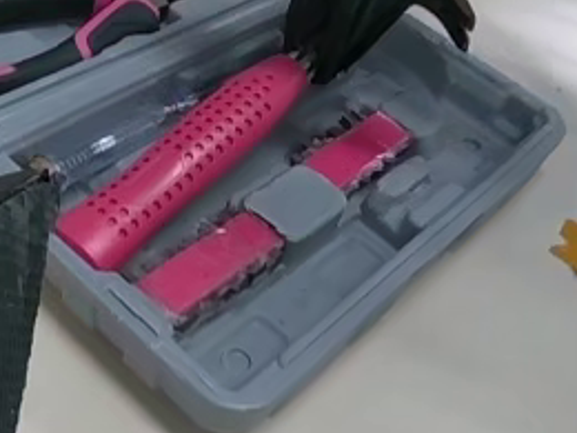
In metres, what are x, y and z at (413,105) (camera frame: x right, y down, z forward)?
(0.049, -0.043, 0.334)

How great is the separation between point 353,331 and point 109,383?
0.068 meters

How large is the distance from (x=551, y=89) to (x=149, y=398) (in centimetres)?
24.4

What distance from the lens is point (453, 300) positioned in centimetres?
28.3

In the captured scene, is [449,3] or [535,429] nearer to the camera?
[535,429]

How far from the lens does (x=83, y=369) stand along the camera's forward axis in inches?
9.03

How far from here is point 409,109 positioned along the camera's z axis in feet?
1.089

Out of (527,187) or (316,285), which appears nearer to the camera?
(316,285)

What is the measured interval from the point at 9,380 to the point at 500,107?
29.0 cm

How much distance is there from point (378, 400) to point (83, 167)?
112mm

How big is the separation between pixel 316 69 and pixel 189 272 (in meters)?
0.107

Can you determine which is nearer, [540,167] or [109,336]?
[109,336]

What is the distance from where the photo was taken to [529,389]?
267 millimetres

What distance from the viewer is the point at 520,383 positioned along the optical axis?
267mm

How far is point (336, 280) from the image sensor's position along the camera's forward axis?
264mm

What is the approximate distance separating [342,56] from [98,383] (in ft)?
0.485

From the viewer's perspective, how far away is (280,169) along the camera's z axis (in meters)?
0.295

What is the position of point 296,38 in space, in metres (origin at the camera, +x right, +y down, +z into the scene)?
(0.003, -0.065, 0.316)

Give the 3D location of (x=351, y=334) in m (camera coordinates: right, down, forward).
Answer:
(0.018, 0.032, 0.247)

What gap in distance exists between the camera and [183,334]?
0.771 ft

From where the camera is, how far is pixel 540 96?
15.01 inches
